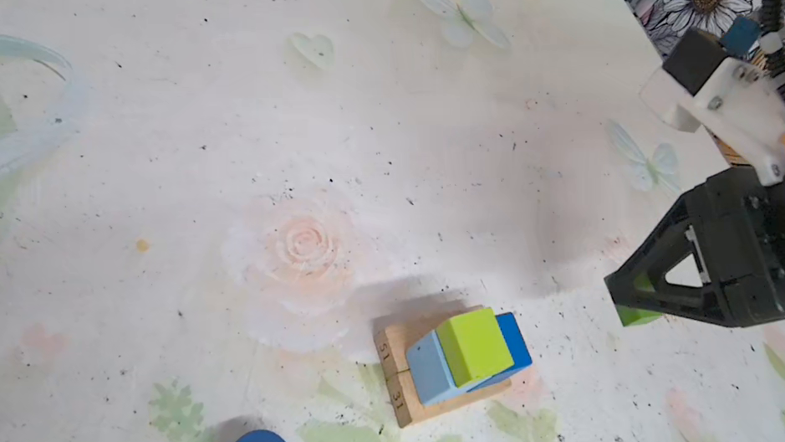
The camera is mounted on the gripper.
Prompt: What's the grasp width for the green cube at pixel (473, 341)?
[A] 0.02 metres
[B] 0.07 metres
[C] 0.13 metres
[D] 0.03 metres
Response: D

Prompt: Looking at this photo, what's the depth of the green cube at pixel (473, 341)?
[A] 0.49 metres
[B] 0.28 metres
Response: B

